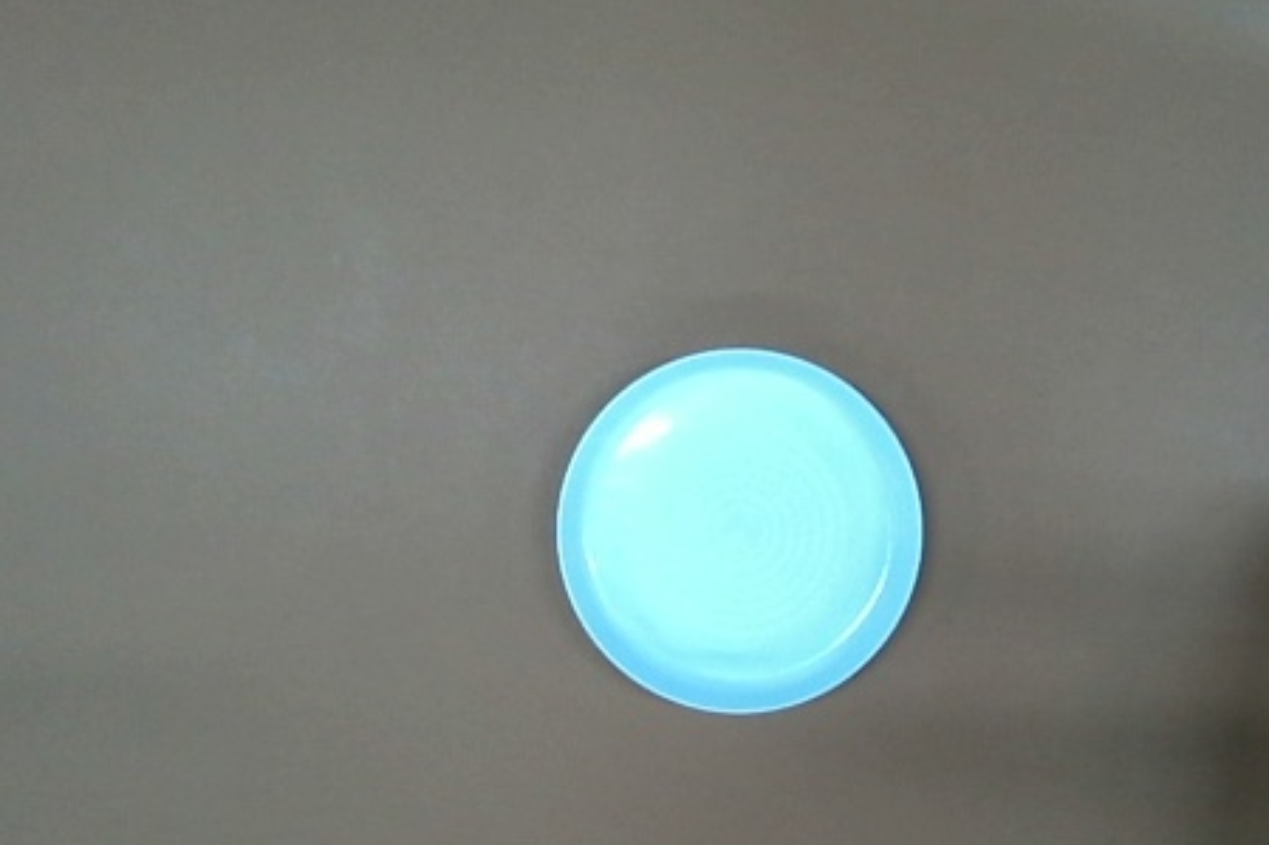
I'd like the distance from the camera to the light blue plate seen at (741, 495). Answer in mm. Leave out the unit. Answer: 570
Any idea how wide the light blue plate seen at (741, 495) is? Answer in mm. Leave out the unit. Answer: 184
